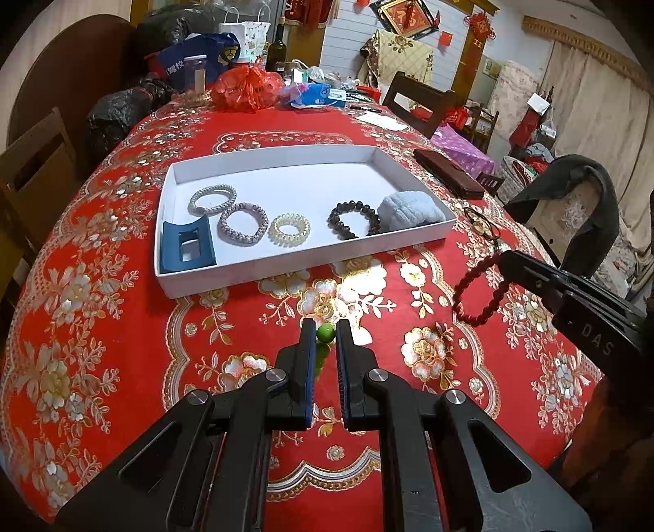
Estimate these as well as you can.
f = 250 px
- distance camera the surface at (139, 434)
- 11.6 cm
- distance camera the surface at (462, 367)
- 19.2 cm
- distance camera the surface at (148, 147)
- 39.3 cm
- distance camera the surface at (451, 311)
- 23.3 cm
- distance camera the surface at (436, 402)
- 7.1 cm
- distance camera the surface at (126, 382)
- 13.9 cm
